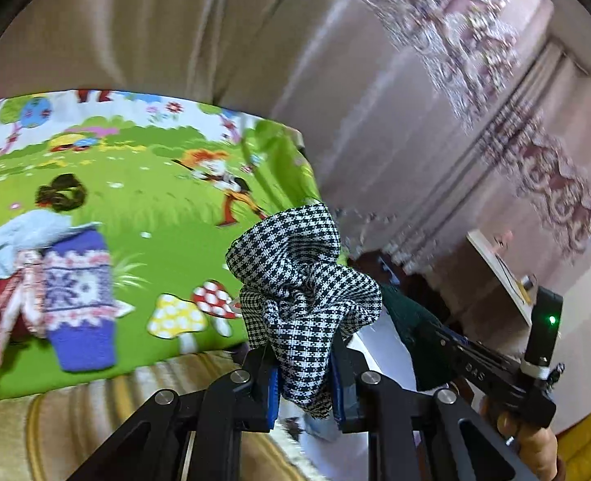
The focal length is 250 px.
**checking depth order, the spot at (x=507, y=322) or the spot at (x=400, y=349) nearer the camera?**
The spot at (x=400, y=349)

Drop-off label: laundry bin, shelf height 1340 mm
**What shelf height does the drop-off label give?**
1340 mm

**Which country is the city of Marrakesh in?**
Marrakesh is in Morocco.

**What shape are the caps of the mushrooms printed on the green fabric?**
Rounded domes

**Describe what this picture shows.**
A gripper holds a bunched-up black-and-white patterned cloth beside a bright green surface printed with cartoons, with a few clothing items lying on it, curtains behind and another robot arm on the right.

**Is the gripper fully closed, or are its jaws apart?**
Its jaws are apart, with cloth held between them.

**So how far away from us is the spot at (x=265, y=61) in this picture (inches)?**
About 21.2 inches

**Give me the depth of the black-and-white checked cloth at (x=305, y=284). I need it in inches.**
About 4.1 inches

